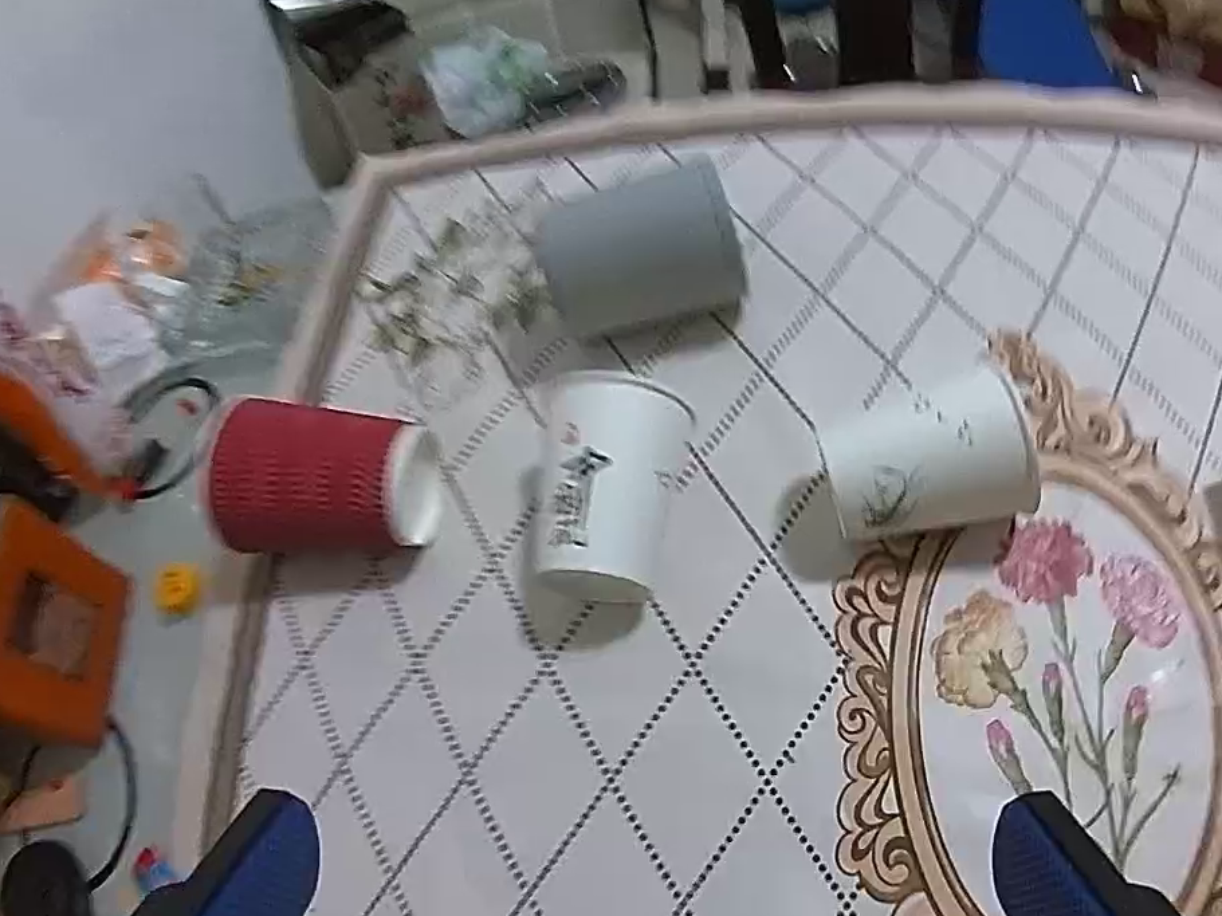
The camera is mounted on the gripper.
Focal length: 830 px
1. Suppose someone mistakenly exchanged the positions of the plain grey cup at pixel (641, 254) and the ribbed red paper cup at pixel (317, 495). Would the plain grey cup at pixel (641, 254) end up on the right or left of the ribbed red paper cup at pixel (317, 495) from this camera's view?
left
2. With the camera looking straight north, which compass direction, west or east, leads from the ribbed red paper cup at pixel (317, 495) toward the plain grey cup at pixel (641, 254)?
east
